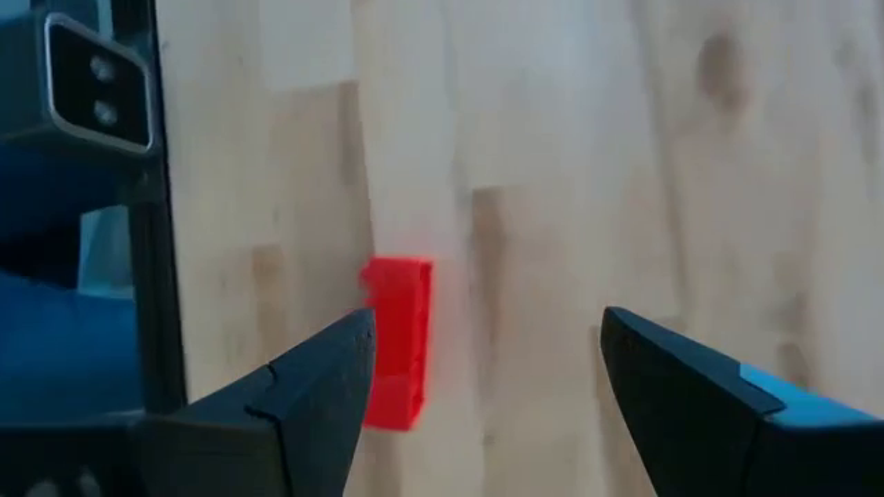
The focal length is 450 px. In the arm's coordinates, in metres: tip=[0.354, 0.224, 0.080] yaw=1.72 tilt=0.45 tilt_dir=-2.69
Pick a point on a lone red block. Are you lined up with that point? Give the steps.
Lone red block: at (399, 341)
Spot straight below the gripper: (502, 306)
Gap right in the image ≈ -0.037 m
Gap up in the image ≈ -0.012 m
Image right, in the arm's axes = (cos(yaw), sin(yaw)) = (cos(1.72), sin(1.72)) = (-0.149, 0.989)
Image up, in the arm's axes = (-sin(yaw), cos(yaw)) = (-0.989, -0.149)
Move = gap right × image right + gap up × image up = -0.037 × (-0.149, 0.989) + (-0.012) × (-0.989, -0.149) = (0.017, -0.035) m
New position = tip + move = (0.354, 0.224) + (0.017, -0.035) = (0.371, 0.189) m
Distance to move = √(0.017² + (-0.035)²) = 0.039 m
Lined up (within 0.02 m)? 0.039 ≥ 0.02, so no
